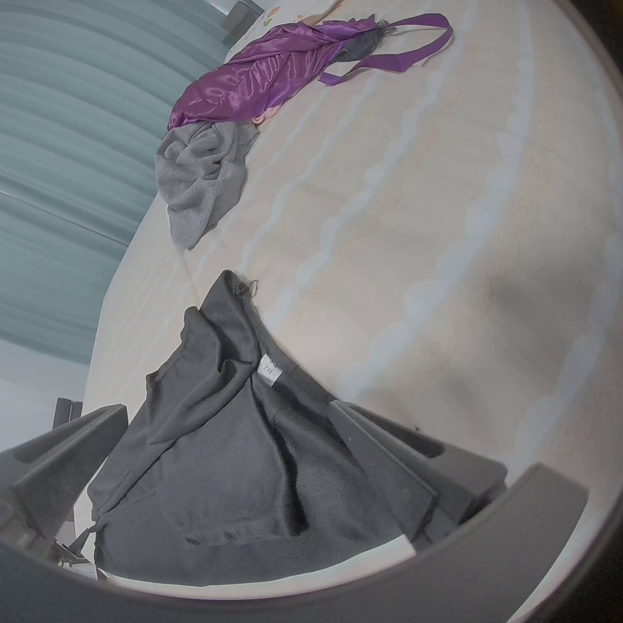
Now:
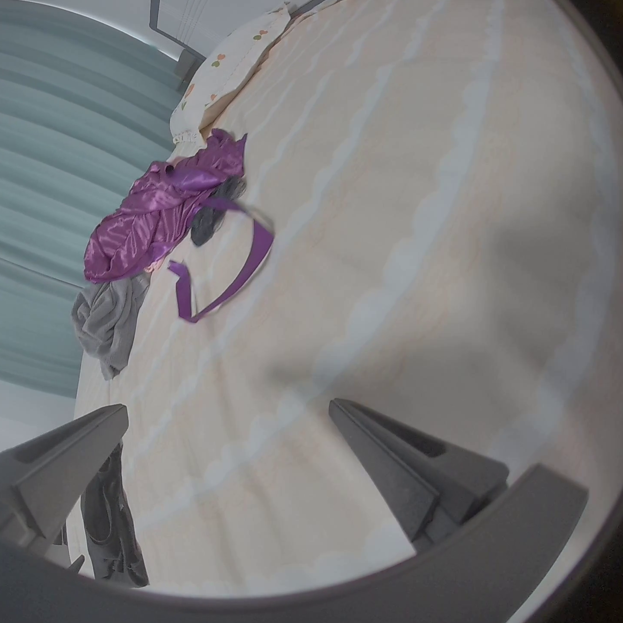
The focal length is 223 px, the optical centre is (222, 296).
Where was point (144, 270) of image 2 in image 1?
[253, 121]
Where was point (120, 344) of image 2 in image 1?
[233, 173]
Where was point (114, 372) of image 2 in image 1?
[207, 226]
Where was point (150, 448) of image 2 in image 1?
[382, 190]
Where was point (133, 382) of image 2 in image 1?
[277, 188]
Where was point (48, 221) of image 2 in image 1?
[80, 164]
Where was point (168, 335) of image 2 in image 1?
[348, 106]
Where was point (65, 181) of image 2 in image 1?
[103, 122]
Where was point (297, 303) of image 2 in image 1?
out of view
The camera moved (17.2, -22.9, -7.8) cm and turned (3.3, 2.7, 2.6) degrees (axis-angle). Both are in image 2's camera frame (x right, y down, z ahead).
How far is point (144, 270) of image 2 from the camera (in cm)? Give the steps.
Match in image 1: (253, 121)
Lens distortion: too large to triangulate
Estimated depth ≈ 41.9 cm
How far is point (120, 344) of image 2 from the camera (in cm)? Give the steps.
Match in image 1: (233, 173)
Lens distortion: too large to triangulate
Estimated depth ≈ 35.8 cm
